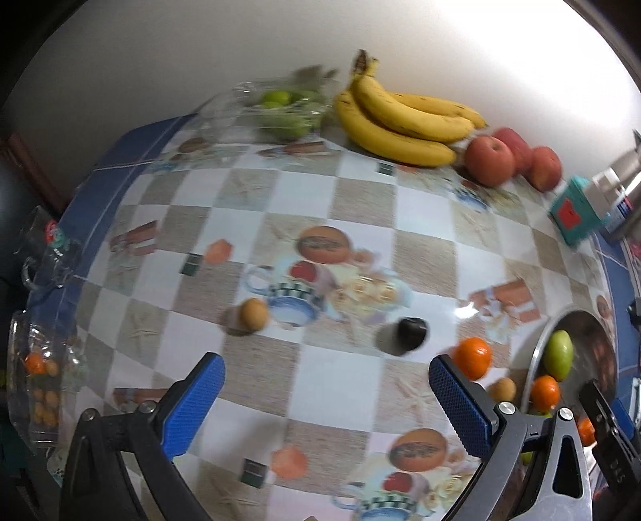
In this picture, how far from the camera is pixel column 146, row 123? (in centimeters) 38.2 cm
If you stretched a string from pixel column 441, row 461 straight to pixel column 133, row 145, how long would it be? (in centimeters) 71.0 cm
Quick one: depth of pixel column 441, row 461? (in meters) 0.150 m
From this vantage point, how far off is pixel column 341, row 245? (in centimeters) 22.9 cm
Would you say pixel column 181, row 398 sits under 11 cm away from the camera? yes
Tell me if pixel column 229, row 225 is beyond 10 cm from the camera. yes
